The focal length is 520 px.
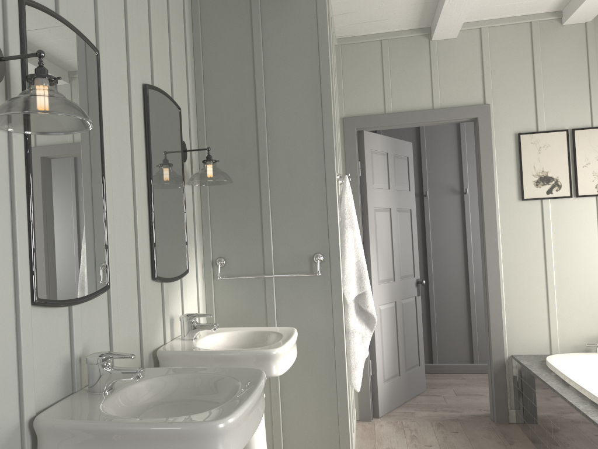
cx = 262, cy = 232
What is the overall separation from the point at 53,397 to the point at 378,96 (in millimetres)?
3046

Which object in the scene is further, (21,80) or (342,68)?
(342,68)

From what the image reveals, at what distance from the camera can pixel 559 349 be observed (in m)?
3.48

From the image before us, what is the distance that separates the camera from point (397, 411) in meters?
3.87

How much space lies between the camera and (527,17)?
3.53 m

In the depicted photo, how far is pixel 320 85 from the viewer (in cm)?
278

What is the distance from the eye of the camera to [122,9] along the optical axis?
2044 mm

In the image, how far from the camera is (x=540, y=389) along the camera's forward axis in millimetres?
2978

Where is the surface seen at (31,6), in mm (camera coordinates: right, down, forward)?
(-641, -626, 1429)

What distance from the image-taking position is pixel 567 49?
11.5ft

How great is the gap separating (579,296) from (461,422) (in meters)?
1.17

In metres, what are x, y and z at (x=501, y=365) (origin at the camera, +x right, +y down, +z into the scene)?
(1.64, 0.91, 3.53)

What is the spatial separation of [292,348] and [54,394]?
3.48 ft

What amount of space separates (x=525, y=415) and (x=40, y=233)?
126 inches

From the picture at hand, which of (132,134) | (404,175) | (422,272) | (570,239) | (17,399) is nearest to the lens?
(17,399)

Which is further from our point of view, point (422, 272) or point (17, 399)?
point (422, 272)

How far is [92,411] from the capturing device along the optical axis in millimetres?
1381

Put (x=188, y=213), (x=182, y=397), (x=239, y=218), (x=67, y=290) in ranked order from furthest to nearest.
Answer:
(x=239, y=218), (x=188, y=213), (x=182, y=397), (x=67, y=290)

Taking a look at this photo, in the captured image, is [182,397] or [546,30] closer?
[182,397]

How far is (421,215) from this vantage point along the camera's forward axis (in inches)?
194

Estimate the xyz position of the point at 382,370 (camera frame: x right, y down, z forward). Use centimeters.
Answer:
(89, 102, 382)

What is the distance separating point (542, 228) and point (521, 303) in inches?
21.0

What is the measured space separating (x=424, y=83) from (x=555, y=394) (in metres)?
2.17
